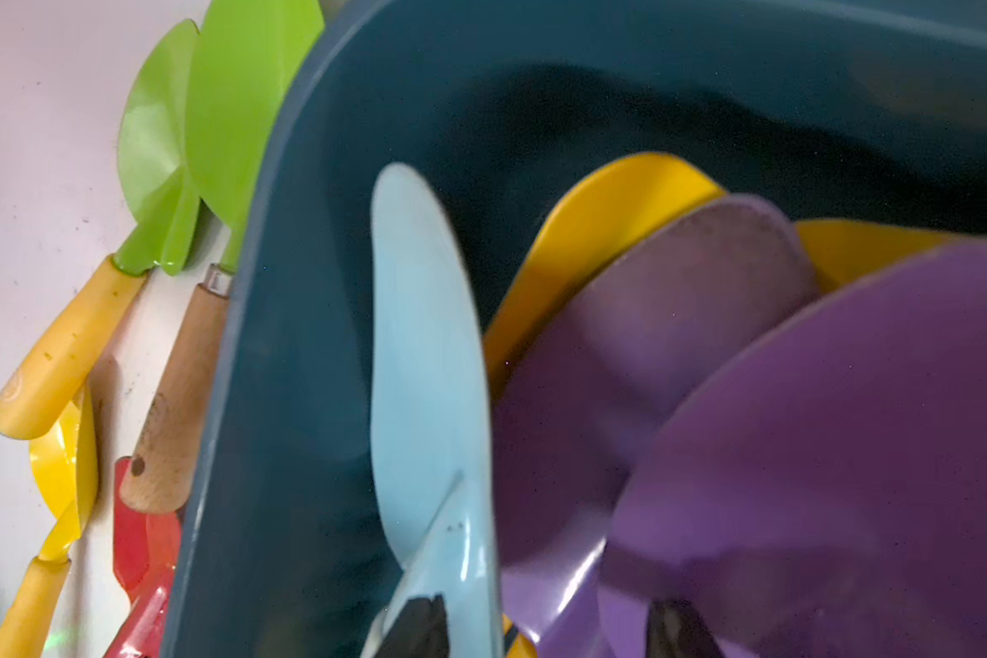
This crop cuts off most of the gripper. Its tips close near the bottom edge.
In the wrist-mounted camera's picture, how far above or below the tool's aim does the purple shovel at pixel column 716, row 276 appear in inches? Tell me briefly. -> Shift 2.2 inches up to line up.
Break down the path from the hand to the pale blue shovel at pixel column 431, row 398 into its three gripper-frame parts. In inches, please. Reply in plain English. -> 1.0 inches to the left, 1.0 inches up and 1.1 inches forward to reach the pale blue shovel at pixel column 431, row 398.
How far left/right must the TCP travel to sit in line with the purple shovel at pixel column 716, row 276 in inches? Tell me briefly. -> 0.9 inches to the right, more or less.
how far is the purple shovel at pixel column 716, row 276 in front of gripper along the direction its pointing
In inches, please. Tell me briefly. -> 0.5 inches along the approach axis.
